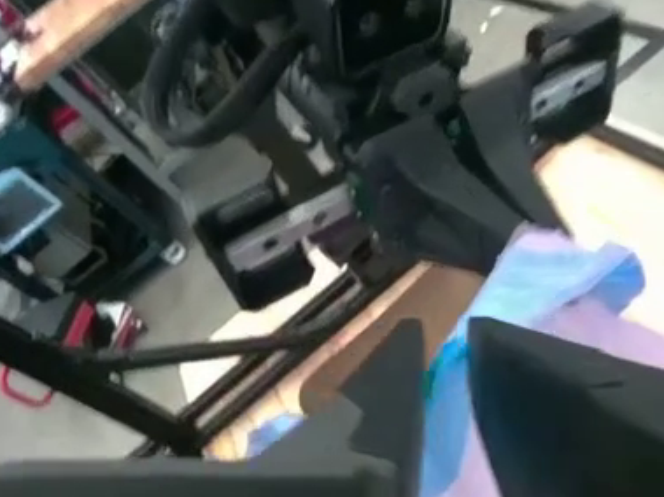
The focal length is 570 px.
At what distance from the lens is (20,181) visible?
231.0 cm

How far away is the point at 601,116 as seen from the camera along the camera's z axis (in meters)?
0.243

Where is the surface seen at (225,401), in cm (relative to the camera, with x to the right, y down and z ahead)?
(-15.5, 22.6, 86.1)

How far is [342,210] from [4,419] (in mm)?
3028

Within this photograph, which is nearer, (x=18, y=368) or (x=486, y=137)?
(x=486, y=137)

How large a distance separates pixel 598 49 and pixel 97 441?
2421mm

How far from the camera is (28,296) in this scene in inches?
106.16

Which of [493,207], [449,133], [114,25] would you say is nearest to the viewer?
[493,207]

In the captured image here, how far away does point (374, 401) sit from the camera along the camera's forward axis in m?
0.072

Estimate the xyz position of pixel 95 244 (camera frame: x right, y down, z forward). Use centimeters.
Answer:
(-111.0, -2.2, 281.2)

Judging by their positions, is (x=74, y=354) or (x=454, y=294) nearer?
(x=454, y=294)

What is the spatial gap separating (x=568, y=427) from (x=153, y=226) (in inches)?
108.28

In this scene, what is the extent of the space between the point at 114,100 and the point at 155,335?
1604 mm

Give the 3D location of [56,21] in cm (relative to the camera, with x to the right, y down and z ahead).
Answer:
(-116.7, -97.2, 253.2)

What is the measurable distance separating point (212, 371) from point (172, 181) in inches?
75.97

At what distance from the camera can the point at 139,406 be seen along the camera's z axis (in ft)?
2.516

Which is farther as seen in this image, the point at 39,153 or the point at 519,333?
the point at 39,153

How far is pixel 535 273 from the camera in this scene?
0.149 m

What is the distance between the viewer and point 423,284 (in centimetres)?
48.6

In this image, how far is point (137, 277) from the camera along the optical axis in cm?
283.1

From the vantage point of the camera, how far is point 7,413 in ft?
9.023

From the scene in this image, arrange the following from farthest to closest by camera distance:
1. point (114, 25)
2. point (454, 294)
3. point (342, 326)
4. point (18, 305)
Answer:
point (18, 305) → point (114, 25) → point (342, 326) → point (454, 294)

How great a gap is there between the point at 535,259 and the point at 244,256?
0.353ft
